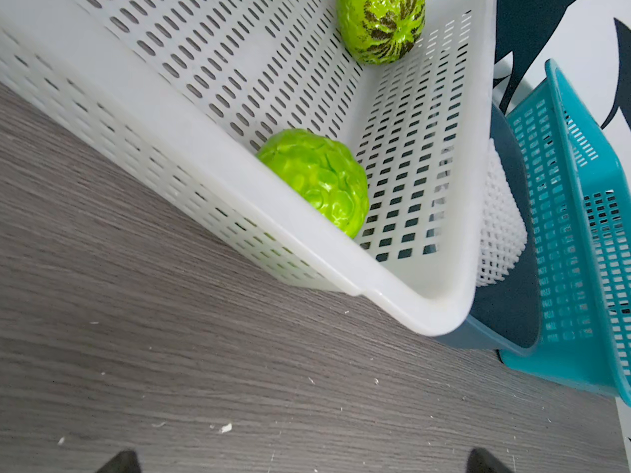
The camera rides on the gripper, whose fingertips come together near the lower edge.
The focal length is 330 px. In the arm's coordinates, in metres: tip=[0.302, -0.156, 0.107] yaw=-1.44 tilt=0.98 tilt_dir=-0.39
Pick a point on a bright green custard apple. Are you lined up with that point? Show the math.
Bright green custard apple: pixel (309, 160)
Spot straight below the gripper: (186, 444)
Gap right in the image ≈ 0.023 m
Gap up in the image ≈ 0.123 m
Image right, in the arm's axes = (cos(yaw), sin(yaw)) = (cos(-1.44), sin(-1.44)) = (0.130, -0.991)
Image up, in the arm's axes = (-sin(yaw), cos(yaw)) = (0.991, 0.130)
Move = gap right × image right + gap up × image up = 0.023 × (0.130, -0.991) + 0.123 × (0.991, 0.130) = (0.125, -0.007) m
Goal = tip + move = (0.302, -0.156) + (0.125, -0.007) = (0.427, -0.163) m
Distance to move = √(0.125² + (-0.007)²) = 0.125 m
Lined up (within 0.02 m)? 0.125 ≥ 0.02, so no
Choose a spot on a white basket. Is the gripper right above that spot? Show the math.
White basket: pixel (179, 58)
Spot straight below the gripper: (186, 444)
Gap right in the image ≈ -0.030 m
Gap up in the image ≈ 0.210 m
Image right, in the arm's axes = (cos(yaw), sin(yaw)) = (cos(-1.44), sin(-1.44)) = (0.130, -0.991)
Image up, in the arm's axes = (-sin(yaw), cos(yaw)) = (0.991, 0.130)
Move = gap right × image right + gap up × image up = -0.030 × (0.130, -0.991) + 0.210 × (0.991, 0.130) = (0.204, 0.057) m
Goal = tip + move = (0.302, -0.156) + (0.204, 0.057) = (0.506, -0.099) m
Distance to move = √(0.204² + 0.057²) = 0.212 m
Lined up (within 0.02 m)? 0.212 ≥ 0.02, so no
